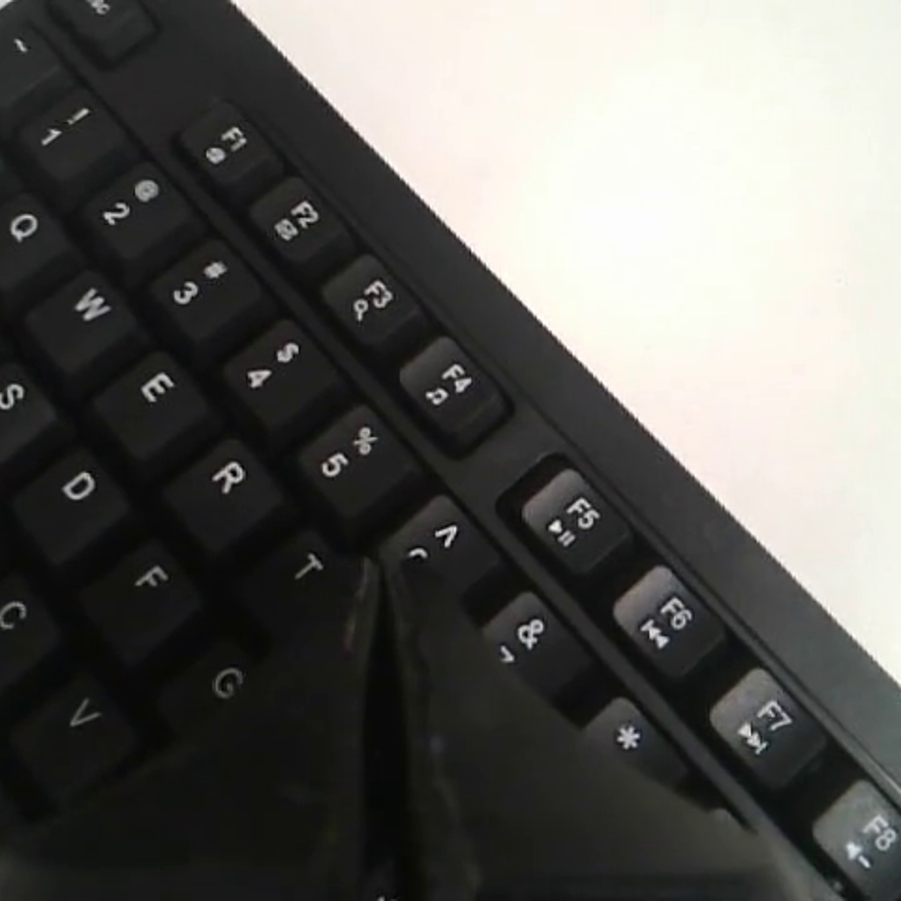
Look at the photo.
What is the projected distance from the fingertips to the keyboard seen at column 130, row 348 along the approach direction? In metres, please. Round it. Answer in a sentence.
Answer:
Moving straight along its axis, the tool tip reaches the level of the keyboard seen at column 130, row 348 after 0.04 metres.
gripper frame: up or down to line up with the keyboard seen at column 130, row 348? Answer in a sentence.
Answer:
In the gripper frame, the vertical direction toward the keyboard seen at column 130, row 348 is up.
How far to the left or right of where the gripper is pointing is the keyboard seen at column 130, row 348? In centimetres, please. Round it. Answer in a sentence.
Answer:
Measured left/right from the fingertips, the keyboard seen at column 130, row 348 sits 4 centimetres to the left.
